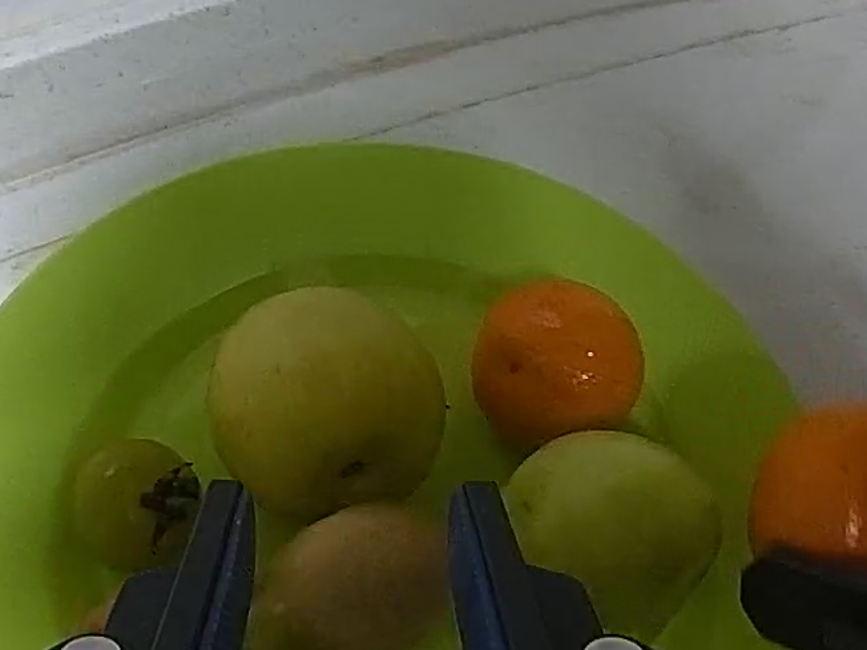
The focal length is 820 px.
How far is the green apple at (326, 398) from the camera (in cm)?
16.6
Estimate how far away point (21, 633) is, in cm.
15.3
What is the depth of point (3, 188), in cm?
23.9
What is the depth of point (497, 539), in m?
0.101
